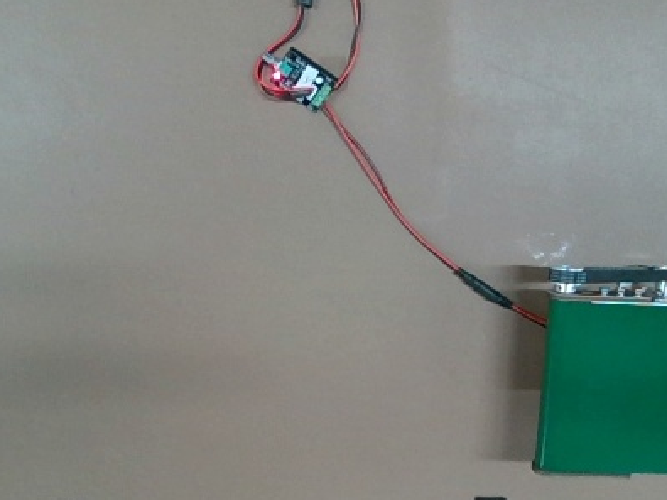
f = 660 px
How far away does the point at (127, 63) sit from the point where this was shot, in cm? Around 56.8 cm.
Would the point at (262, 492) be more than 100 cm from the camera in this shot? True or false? false
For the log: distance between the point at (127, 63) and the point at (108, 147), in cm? About 7.5 cm apart.
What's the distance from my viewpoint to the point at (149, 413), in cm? The camera is 60.8 cm from the point at (149, 413).
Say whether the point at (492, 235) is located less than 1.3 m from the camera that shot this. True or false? true
